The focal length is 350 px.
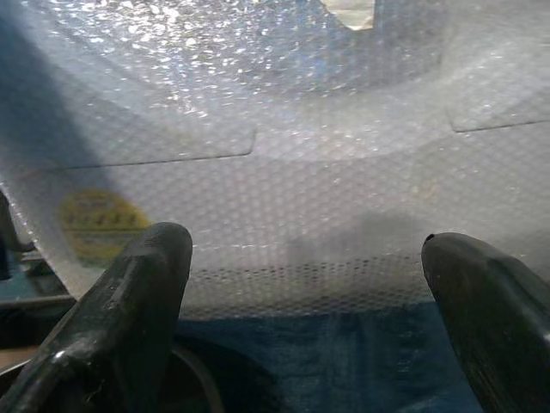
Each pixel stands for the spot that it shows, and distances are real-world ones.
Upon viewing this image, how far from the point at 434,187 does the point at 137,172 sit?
8.60 inches

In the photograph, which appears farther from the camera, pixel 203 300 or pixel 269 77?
pixel 203 300

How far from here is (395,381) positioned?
0.38 metres

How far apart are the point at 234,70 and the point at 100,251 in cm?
18.8

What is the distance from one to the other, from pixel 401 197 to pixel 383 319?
14.4 centimetres

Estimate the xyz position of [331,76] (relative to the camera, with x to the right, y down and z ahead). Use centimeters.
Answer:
(3.3, -8.3, 22.0)

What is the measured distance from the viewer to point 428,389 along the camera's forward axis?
387mm

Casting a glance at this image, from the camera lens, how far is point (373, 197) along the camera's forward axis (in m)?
0.26

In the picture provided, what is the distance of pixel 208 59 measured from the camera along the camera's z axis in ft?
0.71

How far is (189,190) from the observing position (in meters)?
0.26

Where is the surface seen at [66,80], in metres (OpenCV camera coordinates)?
(-0.135, -0.080, 0.218)

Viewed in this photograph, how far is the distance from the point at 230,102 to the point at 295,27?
0.06 metres

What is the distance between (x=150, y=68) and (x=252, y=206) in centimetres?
11.5

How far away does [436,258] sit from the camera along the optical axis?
0.09m

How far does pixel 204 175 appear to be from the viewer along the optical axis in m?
0.25

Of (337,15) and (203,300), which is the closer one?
(337,15)

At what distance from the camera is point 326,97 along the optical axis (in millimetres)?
226

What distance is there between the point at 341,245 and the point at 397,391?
214 mm

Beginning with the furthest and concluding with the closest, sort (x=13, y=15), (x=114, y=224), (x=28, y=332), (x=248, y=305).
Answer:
1. (x=28, y=332)
2. (x=248, y=305)
3. (x=114, y=224)
4. (x=13, y=15)

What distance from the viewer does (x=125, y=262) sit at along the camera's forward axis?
71 millimetres

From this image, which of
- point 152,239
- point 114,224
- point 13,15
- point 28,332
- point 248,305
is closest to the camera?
point 152,239

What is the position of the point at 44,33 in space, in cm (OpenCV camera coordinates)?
(-14.2, -10.4, 20.8)
